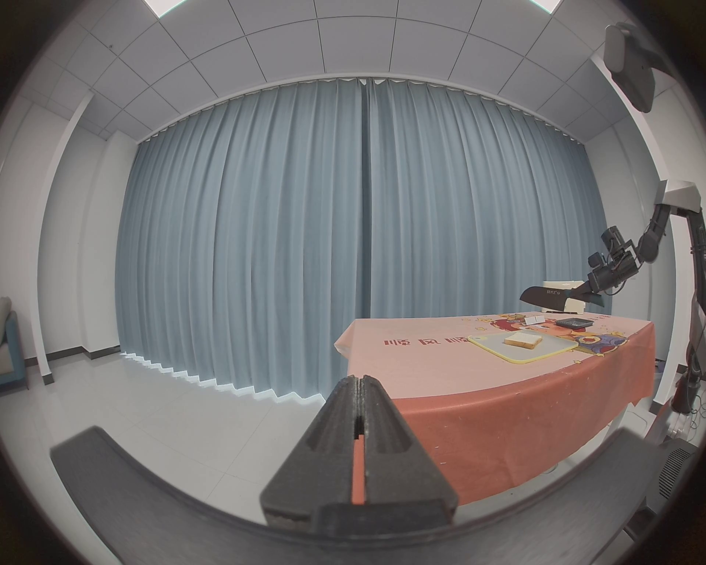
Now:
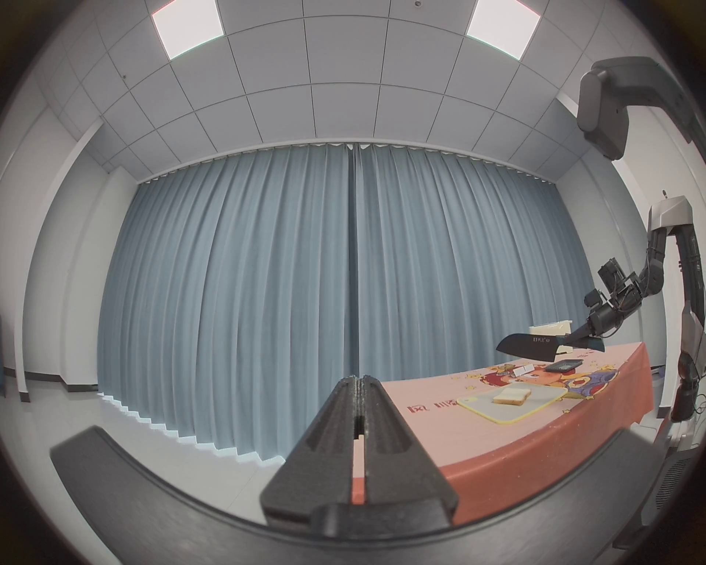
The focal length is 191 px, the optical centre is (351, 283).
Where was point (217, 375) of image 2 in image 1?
[233, 318]
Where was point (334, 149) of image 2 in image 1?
[345, 84]
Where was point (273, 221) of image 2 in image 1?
[281, 161]
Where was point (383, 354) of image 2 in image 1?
[394, 295]
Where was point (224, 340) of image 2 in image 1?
[238, 284]
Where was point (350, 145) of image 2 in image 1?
[363, 80]
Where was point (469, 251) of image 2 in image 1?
[489, 198]
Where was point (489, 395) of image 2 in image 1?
[500, 337]
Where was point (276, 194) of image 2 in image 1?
[284, 133]
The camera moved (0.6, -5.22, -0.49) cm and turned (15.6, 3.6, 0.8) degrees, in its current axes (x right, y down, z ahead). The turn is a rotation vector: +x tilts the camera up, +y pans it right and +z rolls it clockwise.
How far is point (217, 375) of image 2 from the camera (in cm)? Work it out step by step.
Same point in image 1: (233, 318)
Lens distortion: too large to triangulate
Estimated depth ≈ 117.0 cm
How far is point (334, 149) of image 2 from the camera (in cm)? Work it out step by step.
Same point in image 1: (345, 84)
Lens distortion: too large to triangulate
Estimated depth ≈ 174.2 cm
